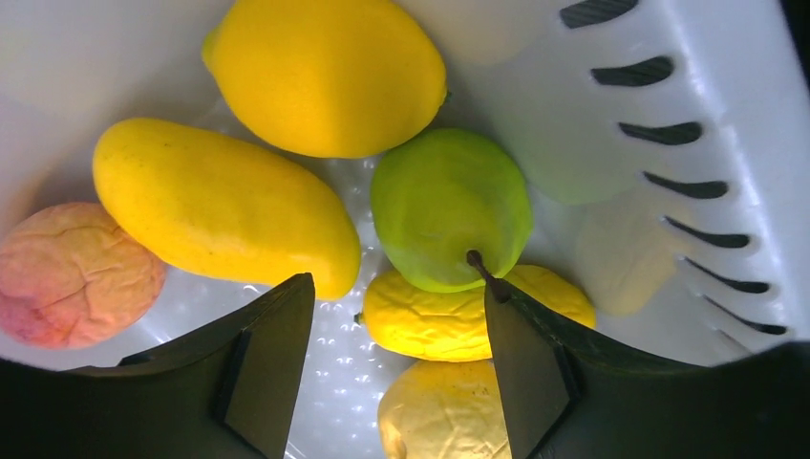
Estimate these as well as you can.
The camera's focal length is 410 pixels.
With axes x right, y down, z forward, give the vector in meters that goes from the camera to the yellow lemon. [-0.026, -0.052, 0.134]
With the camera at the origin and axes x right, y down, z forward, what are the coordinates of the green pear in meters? [0.015, -0.008, 0.142]
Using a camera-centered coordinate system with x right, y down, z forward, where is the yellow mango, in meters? [-0.073, -0.009, 0.162]
